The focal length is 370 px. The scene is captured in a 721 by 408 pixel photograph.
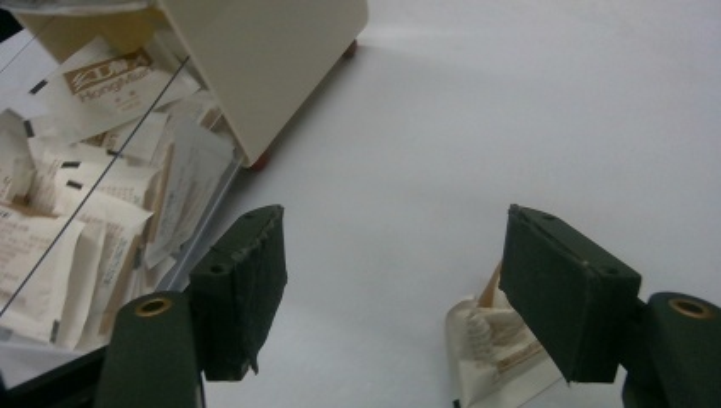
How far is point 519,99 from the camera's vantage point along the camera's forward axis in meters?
0.223

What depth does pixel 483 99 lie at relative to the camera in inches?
8.99

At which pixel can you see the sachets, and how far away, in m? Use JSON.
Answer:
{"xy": [67, 230], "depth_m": 0.141}

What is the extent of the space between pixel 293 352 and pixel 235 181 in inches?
4.37

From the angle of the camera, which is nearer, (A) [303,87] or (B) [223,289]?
(B) [223,289]

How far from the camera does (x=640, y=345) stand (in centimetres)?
6.4

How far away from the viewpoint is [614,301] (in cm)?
6.6

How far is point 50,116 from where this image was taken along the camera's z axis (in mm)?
190

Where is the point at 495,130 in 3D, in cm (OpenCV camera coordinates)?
(7.8, -4.2, 21.1)

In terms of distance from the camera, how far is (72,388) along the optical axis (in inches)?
2.30

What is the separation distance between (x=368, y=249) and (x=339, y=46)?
0.146 m

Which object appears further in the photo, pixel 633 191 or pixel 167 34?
pixel 167 34

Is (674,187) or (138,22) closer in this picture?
(674,187)

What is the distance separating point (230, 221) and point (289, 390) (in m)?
0.095

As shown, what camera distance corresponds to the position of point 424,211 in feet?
0.606

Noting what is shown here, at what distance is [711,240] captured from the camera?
0.502 feet

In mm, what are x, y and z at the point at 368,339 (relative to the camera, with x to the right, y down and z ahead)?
(3, 56, 152)

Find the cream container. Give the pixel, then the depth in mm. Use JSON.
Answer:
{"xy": [264, 58], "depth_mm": 187}

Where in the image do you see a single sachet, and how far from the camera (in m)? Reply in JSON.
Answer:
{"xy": [497, 345], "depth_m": 0.129}
